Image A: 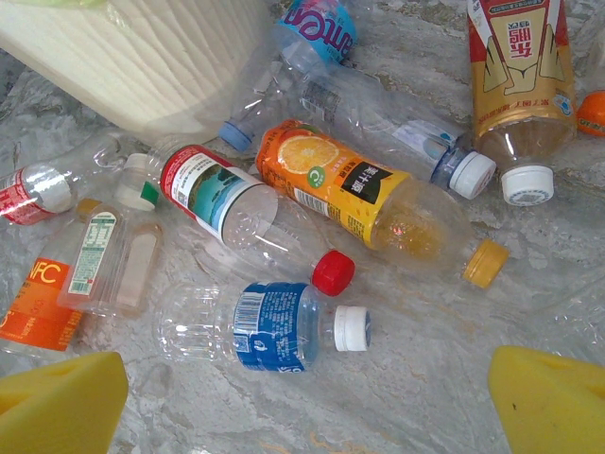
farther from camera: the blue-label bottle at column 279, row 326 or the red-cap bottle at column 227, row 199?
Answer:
red-cap bottle
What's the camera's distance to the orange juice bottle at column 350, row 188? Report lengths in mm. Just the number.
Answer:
266
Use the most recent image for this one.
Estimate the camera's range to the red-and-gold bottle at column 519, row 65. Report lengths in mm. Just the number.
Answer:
250
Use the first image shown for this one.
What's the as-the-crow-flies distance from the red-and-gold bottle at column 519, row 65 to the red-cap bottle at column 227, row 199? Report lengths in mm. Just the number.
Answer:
231
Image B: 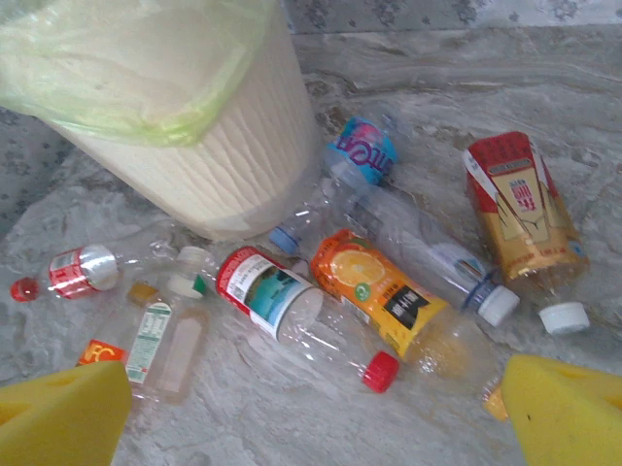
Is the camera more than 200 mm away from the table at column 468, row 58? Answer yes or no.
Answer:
yes
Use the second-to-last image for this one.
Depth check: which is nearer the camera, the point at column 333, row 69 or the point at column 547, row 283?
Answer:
point at column 547, row 283
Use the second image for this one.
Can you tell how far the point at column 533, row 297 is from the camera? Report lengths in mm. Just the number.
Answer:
309
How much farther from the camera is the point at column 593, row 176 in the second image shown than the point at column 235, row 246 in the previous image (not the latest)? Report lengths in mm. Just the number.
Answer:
79
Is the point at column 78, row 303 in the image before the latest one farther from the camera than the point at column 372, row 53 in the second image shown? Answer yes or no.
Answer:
no
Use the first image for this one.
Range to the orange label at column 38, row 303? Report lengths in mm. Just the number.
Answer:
330
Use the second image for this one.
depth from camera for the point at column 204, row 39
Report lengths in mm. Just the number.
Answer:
234
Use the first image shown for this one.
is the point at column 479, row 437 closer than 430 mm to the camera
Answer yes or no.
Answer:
yes
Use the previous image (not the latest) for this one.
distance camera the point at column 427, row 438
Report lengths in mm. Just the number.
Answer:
245
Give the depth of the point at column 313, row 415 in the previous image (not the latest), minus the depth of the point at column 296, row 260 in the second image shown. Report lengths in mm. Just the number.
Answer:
-158
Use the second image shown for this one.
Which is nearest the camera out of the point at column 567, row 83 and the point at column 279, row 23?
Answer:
point at column 279, row 23
